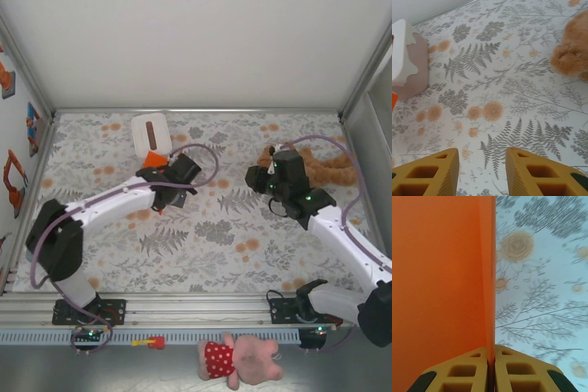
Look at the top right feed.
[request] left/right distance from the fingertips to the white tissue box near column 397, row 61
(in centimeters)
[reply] left by 19.1
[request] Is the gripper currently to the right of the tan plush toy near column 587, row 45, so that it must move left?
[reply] no
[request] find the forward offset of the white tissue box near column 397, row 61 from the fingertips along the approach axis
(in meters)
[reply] 0.293
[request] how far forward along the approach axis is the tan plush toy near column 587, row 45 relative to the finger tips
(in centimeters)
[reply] 14.8
